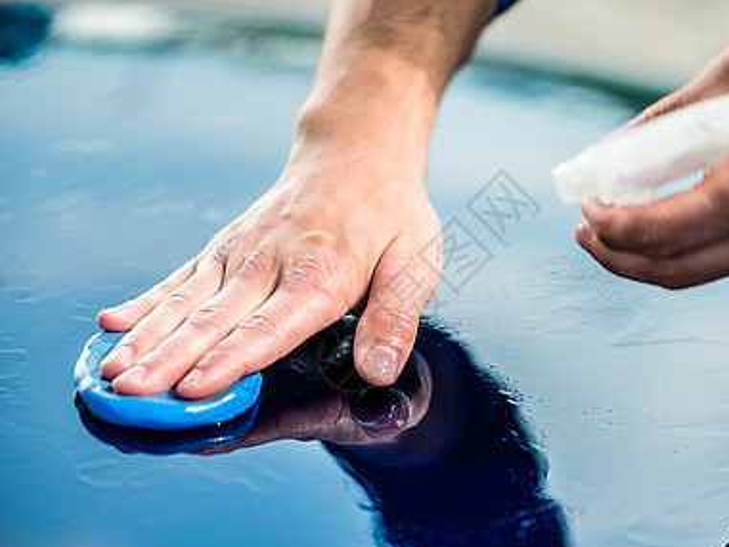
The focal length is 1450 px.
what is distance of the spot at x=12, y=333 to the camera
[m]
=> ~0.756 metres
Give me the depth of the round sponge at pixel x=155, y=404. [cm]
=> ~69.6 centimetres
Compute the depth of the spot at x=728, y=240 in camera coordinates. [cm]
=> ~63.4 centimetres
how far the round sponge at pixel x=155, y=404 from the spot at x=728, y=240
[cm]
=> ~28.0 centimetres
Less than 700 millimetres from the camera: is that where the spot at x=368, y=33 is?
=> no
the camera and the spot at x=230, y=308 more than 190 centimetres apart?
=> no
